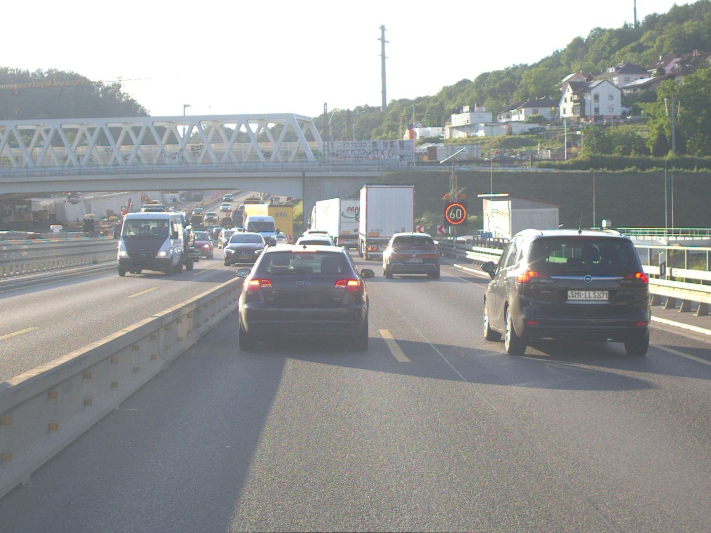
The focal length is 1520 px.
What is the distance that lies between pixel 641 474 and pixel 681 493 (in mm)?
692

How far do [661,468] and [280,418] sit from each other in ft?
12.3

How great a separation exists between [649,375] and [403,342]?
5298 mm

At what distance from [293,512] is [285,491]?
64cm

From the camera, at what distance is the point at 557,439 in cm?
1161

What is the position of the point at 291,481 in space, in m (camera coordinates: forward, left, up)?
(9.59, 0.40, -1.34)

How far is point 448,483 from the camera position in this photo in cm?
948

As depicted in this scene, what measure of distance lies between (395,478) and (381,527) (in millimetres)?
1716

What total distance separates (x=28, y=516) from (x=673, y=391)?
8.63 metres

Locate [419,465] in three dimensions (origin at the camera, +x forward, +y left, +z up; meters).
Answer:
(10.20, -0.43, -1.32)

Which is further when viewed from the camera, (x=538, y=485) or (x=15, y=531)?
(x=538, y=485)

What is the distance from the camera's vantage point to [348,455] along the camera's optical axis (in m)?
10.6

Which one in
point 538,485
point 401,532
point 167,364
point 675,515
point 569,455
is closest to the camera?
point 401,532

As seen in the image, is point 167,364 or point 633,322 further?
point 633,322

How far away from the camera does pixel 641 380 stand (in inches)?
649

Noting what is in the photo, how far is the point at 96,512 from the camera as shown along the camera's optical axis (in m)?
8.37

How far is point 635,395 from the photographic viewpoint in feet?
48.6

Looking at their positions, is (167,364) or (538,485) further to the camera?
(167,364)

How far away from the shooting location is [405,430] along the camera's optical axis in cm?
1203

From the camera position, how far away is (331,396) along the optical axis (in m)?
14.5

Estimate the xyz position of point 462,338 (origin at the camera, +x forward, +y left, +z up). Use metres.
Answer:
(22.89, -1.61, -1.07)

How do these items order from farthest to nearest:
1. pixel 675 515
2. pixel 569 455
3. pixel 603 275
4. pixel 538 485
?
pixel 603 275, pixel 569 455, pixel 538 485, pixel 675 515

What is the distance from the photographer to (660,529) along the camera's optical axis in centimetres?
798
